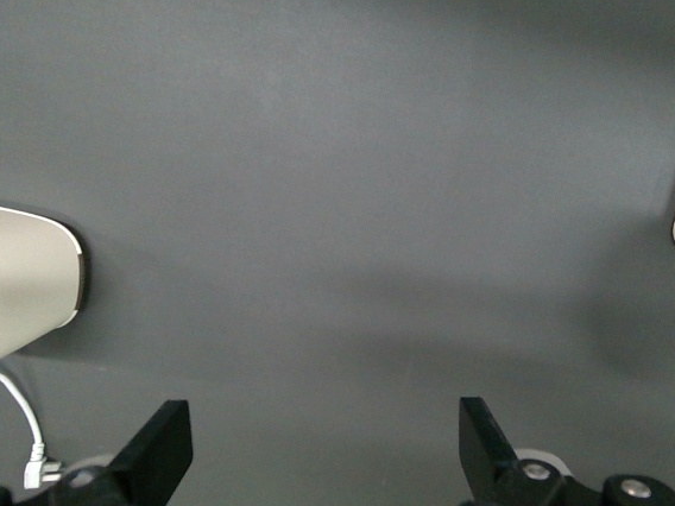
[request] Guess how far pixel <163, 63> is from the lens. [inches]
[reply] approx. 19.9 in
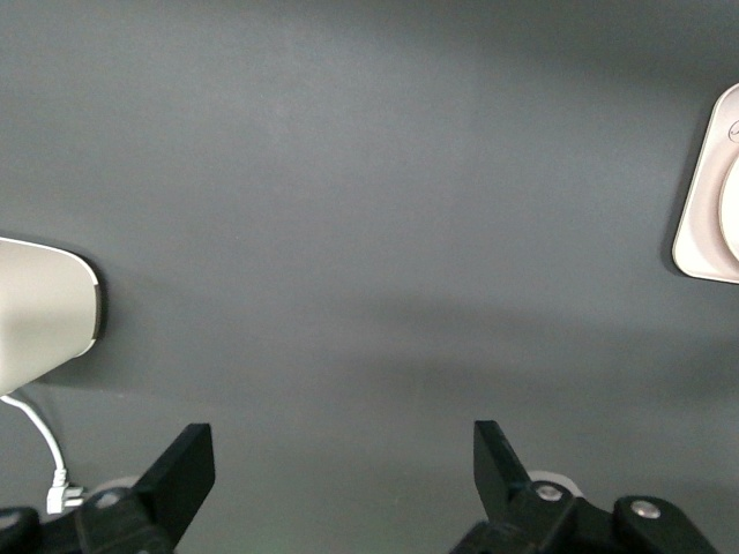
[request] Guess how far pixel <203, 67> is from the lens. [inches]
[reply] approx. 19.3 in
